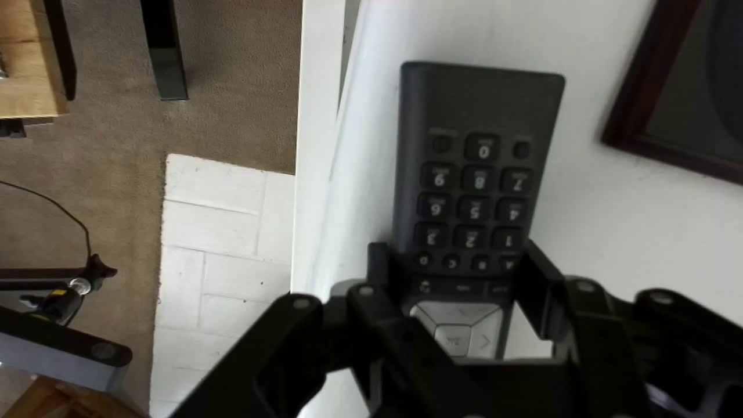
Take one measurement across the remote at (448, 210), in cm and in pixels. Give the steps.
True size ≈ 4.5 cm
Edge pixels: (394, 206), (531, 218)
Apparent size = √((531 − 394)² + (218 − 206)²) = 138 px
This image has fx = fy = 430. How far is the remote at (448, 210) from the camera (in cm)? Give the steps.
Depth = focal length × true size / apparent size = 430 × 4.5 / 138 = 14.0 cm
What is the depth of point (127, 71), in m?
1.256
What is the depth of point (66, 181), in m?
1.346
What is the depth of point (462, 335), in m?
0.151
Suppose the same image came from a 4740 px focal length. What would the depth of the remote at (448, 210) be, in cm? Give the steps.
Depth = focal length × true size / apparent size = 4740 × 4.5 / 138 = 154.6 cm
